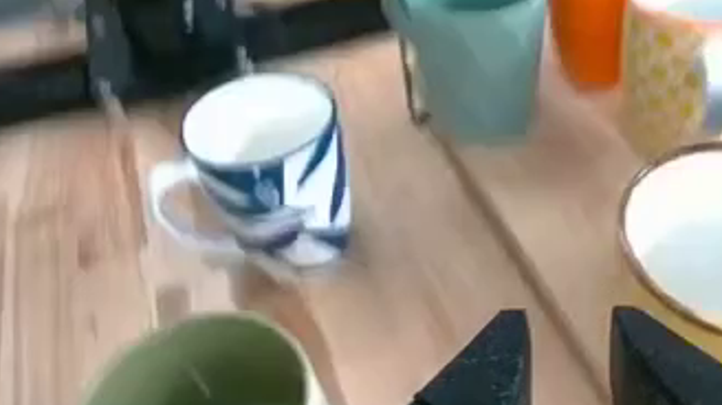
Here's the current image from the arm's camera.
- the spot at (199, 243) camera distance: 49.7 centimeters
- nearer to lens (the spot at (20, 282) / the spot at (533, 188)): the spot at (533, 188)
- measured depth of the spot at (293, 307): 45.0 centimeters
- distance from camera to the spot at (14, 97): 62.6 centimeters
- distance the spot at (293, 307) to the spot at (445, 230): 10.9 centimeters
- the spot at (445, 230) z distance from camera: 47.6 centimeters
